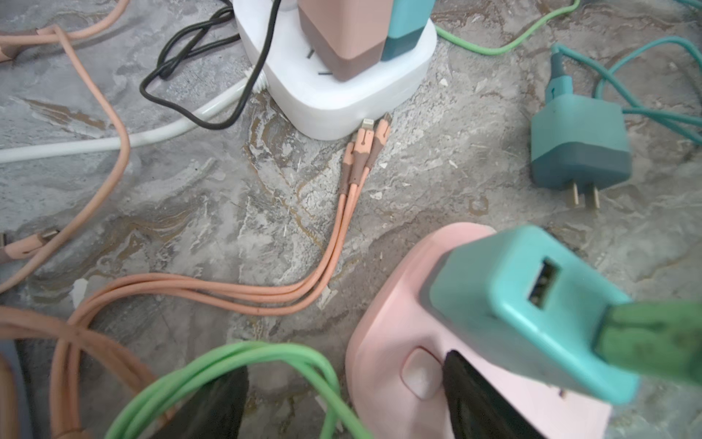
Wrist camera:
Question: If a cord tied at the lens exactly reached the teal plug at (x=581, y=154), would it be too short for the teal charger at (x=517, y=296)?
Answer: no

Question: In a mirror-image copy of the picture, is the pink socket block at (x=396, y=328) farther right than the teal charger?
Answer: yes

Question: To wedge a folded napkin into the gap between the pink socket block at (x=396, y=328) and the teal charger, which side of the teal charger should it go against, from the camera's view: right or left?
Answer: left

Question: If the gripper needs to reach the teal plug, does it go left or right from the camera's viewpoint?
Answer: right

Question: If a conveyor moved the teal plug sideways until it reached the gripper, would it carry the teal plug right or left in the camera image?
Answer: left

